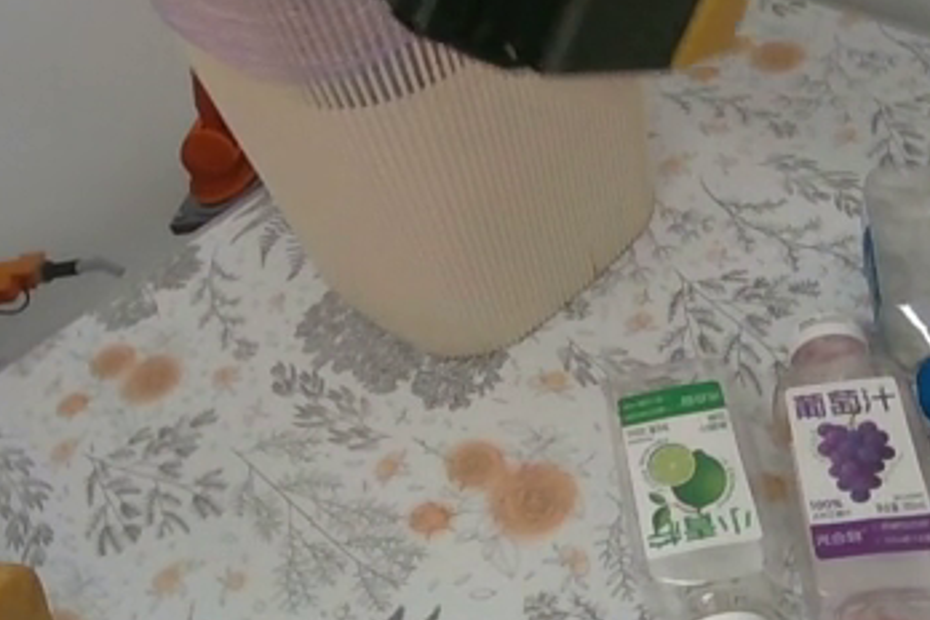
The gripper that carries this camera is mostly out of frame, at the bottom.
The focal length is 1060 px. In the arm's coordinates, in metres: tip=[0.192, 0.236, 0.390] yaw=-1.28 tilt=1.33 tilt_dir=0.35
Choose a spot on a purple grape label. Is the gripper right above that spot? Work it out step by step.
Purple grape label: pixel (861, 490)
Spot straight below the gripper: below the image
Error right in the image: about 0.086 m
Error up in the image: about 0.230 m
Image right, in the arm's axes = (cos(yaw), sin(yaw)) = (cos(-1.28), sin(-1.28)) = (0.287, -0.958)
Image up, in the arm's axes = (-sin(yaw), cos(yaw)) = (0.958, 0.287)
Move = error right * image right + error up * image up = 0.086 * (0.287, -0.958) + 0.230 * (0.958, 0.287) = (0.245, -0.016) m
Target = tip + move = (0.192, 0.236) + (0.245, -0.016) = (0.437, 0.220) m
Length of the move = sqrt(0.245^2 + (-0.016)^2) = 0.246 m
Lined up (within 0.02 m)? 0.246 >= 0.02, so no
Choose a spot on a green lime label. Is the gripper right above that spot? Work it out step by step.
Green lime label: pixel (693, 503)
Spot straight below the gripper: below the image
Error right in the image: about 0.011 m
Error up in the image: about 0.235 m
Image right, in the arm's axes = (cos(yaw), sin(yaw)) = (cos(-1.28), sin(-1.28)) = (0.287, -0.958)
Image up, in the arm's axes = (-sin(yaw), cos(yaw)) = (0.958, 0.287)
Move = error right * image right + error up * image up = 0.011 * (0.287, -0.958) + 0.235 * (0.958, 0.287) = (0.228, 0.057) m
Target = tip + move = (0.192, 0.236) + (0.228, 0.057) = (0.420, 0.293) m
Length of the move = sqrt(0.228^2 + 0.057^2) = 0.235 m
Lined up (within 0.02 m)? 0.235 >= 0.02, so no
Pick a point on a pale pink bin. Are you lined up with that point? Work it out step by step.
Pale pink bin: pixel (447, 169)
Spot straight below the gripper: below the image
Error right in the image: about -0.081 m
Error up in the image: about 0.378 m
Image right, in the arm's axes = (cos(yaw), sin(yaw)) = (cos(-1.28), sin(-1.28)) = (0.287, -0.958)
Image up, in the arm's axes = (-sin(yaw), cos(yaw)) = (0.958, 0.287)
Move = error right * image right + error up * image up = -0.081 * (0.287, -0.958) + 0.378 * (0.958, 0.287) = (0.339, 0.186) m
Target = tip + move = (0.192, 0.236) + (0.339, 0.186) = (0.531, 0.422) m
Length of the move = sqrt(0.339^2 + 0.186^2) = 0.387 m
Lined up (within 0.02 m)? 0.387 >= 0.02, so no
